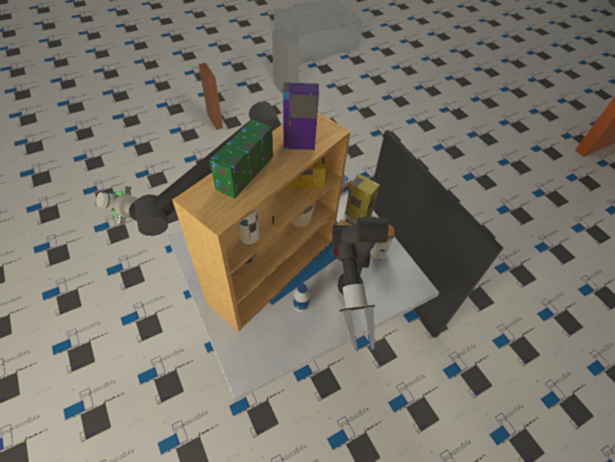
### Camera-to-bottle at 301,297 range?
1.33 m.

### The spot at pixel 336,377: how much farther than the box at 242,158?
0.93 m.

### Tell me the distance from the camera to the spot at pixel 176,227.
2.34 m.

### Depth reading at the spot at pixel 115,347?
1.91 m.

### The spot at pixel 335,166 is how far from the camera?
1.28 m.

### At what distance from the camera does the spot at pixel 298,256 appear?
1.52 m.

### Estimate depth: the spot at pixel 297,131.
1.06 m.

